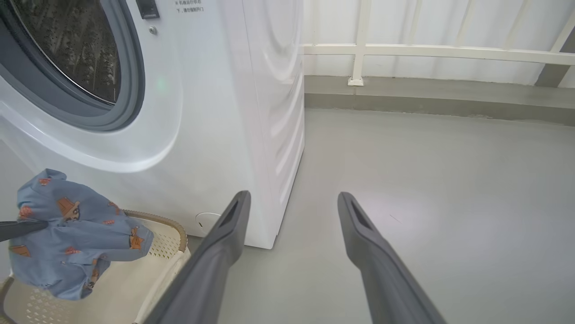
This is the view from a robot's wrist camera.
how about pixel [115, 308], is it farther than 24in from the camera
no
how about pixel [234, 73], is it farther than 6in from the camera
yes
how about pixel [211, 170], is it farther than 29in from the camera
no
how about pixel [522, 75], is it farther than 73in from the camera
no
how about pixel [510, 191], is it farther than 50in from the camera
no
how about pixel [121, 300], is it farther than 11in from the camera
yes
